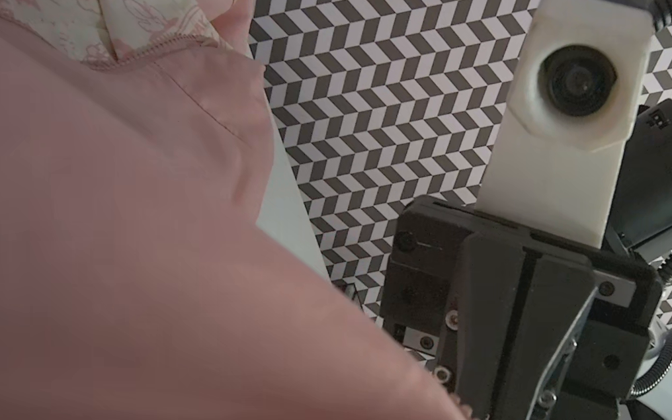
how far away is the spot at pixel column 530, row 72 from the camera in this shot
=> around 13.1 cm
how far away is the spot at pixel column 415, row 158 from the camera in this shot
=> around 62.4 cm
how far away is the spot at pixel column 284, row 184 from the camera in this shot
=> around 61.9 cm
how far away is the spot at pixel column 417, row 159 from the camera in this shot
=> around 62.4 cm
